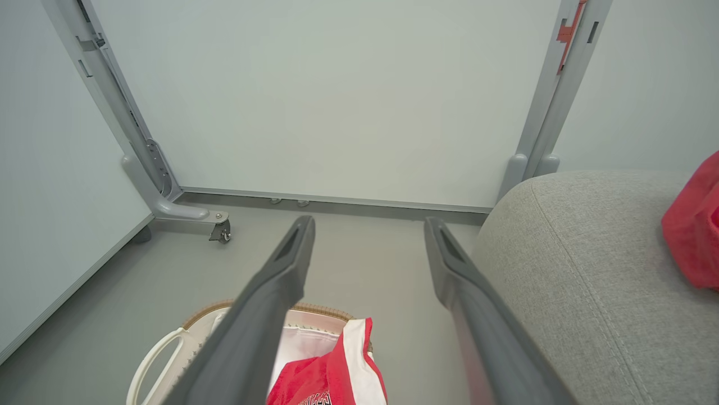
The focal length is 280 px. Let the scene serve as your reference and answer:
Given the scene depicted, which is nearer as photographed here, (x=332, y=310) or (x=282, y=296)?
(x=282, y=296)

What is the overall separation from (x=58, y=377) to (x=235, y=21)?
77.5 cm

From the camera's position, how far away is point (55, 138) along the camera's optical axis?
505 mm

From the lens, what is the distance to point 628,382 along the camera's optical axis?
18.0cm

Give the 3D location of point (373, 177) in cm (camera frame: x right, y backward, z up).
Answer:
(3.8, -71.6, 6.3)

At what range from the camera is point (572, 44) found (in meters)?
0.490

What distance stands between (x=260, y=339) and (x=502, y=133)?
0.656m

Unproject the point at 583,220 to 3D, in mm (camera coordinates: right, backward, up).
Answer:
(240, -289, -20)

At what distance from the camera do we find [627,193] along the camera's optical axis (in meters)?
0.302

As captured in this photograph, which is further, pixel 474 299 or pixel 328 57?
pixel 328 57

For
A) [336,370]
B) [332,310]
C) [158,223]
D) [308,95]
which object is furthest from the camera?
[158,223]

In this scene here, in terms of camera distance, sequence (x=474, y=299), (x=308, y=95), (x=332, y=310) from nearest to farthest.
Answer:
(x=474, y=299), (x=332, y=310), (x=308, y=95)

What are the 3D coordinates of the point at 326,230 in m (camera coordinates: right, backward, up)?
(-0.092, -0.781, -0.081)

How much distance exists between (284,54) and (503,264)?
558 mm

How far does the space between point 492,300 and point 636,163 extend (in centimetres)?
78.4

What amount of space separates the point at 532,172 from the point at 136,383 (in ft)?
2.630

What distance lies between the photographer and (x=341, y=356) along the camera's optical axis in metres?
0.351

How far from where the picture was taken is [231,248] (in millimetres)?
737

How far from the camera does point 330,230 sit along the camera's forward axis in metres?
0.780

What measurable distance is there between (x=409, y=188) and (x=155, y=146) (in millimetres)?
712

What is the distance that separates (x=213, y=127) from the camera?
70.3 centimetres

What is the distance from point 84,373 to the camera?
0.494 m

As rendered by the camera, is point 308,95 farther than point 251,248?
No
